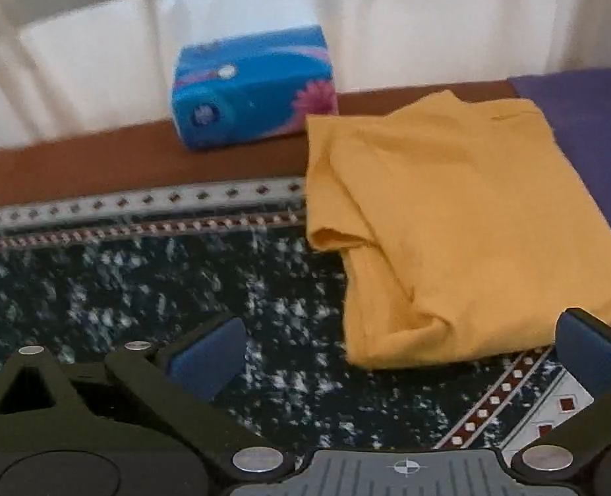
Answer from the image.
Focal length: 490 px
What's the camera-distance offset of the spot at (424,151) beyond the spot at (274,372) (cm)? Digits only.
8.9
What distance separates the spot at (356,98) from the camera (cm)? Digits only.
43.1
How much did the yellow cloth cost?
The photo doesn't show what the yellow cloth cost, so I can't tell.
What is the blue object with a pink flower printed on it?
A packet that looks like tissues or pads
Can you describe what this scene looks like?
A piece of cloth lies on a dark, patterned carpet or textile with decorative borders, and a small package sits behind it in front of pale, curtain-like fabric. Some purple material is at the right edge. The dark fingers of a gripper with blue pads reach in from the bottom of the view.
Now determine: the folded yellow shirt at (468,226) or the tissue box at (250,97), which is farther from the camera?
tissue box
How far away does the spot at (136,122) sit from the point where this was shot (cm)? Digits only.
49.3
